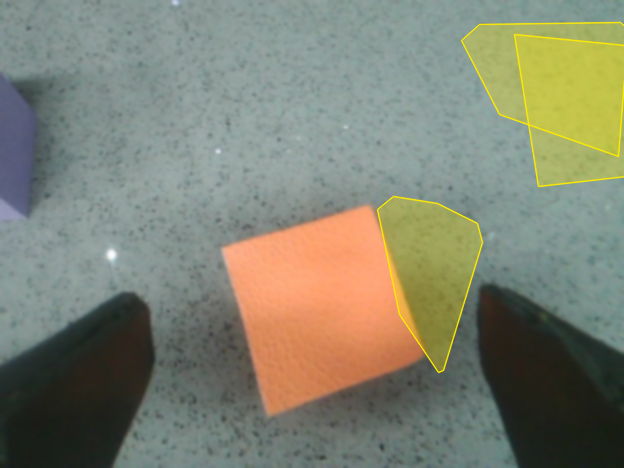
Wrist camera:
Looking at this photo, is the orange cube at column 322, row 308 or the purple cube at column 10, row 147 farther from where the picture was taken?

The purple cube

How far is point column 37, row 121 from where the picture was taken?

25.5 cm

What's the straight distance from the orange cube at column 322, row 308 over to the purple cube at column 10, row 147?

16.5 cm

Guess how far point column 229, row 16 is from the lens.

29.0 cm

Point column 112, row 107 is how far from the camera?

26.2 cm

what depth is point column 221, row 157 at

25.6 cm

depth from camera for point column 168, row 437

20.6 cm

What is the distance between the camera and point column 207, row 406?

21.1 cm

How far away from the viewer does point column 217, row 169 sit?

25.3 cm

